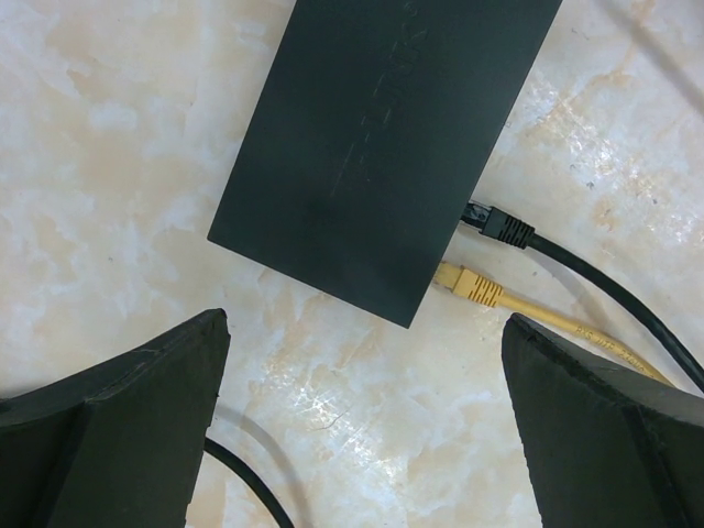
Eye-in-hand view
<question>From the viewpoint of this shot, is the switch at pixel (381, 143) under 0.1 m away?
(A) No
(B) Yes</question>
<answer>(A)</answer>
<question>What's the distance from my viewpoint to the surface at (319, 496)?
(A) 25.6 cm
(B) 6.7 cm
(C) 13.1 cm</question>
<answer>(A)</answer>
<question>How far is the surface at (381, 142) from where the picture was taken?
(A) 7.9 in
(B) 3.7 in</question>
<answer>(A)</answer>
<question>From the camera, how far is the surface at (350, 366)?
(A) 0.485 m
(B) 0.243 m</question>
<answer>(B)</answer>
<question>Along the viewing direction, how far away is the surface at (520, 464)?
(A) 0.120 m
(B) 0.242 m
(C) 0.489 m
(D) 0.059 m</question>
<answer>(B)</answer>
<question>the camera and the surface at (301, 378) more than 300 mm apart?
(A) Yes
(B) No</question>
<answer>(B)</answer>
